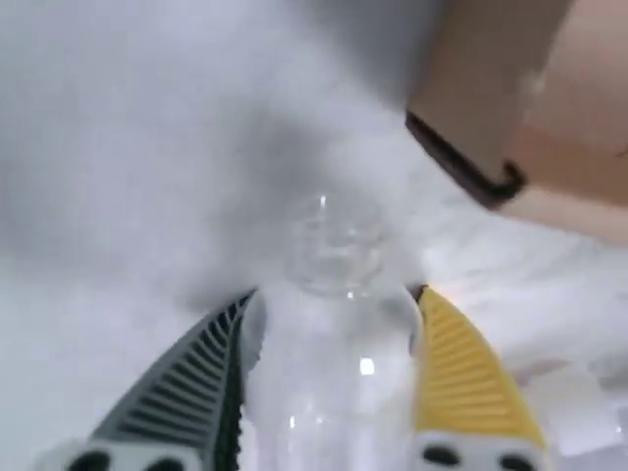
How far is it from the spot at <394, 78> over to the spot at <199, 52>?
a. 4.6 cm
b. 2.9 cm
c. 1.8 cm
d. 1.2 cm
a.
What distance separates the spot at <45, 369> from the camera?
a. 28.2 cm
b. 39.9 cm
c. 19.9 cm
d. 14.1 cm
d.
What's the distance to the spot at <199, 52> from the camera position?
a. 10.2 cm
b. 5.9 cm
a.
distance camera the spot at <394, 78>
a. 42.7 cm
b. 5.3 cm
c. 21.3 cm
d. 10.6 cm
d.
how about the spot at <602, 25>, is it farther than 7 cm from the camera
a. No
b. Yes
b.
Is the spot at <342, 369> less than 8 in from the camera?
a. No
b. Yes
b.
